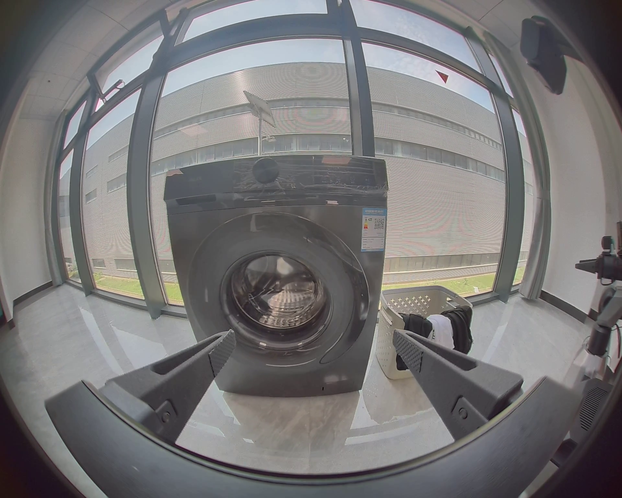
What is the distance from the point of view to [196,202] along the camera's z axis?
36.8cm

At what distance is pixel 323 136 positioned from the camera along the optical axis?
853 millimetres

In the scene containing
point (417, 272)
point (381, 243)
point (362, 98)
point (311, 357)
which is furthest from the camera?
point (417, 272)

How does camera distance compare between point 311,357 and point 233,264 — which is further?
point 311,357

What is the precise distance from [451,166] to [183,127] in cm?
182.8

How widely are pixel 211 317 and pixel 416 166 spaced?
124.3cm

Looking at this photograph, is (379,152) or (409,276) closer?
(379,152)

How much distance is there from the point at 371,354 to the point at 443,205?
101.5 cm

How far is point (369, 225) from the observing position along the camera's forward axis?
407mm

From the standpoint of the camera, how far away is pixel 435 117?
0.772 metres

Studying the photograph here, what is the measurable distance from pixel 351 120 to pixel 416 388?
139.3 centimetres

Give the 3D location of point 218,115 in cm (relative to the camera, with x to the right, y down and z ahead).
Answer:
(-58.0, -84.2, 81.3)

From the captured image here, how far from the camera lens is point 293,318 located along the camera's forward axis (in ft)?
1.580

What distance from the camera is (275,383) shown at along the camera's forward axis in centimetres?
50.9

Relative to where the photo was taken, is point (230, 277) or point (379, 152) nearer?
point (230, 277)

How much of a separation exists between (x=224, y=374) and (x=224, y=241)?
1.666 ft

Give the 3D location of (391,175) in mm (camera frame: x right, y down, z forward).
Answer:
(475, -425, 875)

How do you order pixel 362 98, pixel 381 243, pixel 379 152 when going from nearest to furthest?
pixel 381 243 < pixel 362 98 < pixel 379 152

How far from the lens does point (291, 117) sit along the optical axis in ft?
2.715

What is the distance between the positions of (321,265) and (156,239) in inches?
51.27

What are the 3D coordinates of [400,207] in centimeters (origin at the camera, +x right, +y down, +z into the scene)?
(53.4, -24.1, 91.2)

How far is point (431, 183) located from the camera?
34.62 inches

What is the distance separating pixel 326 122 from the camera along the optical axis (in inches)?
32.92
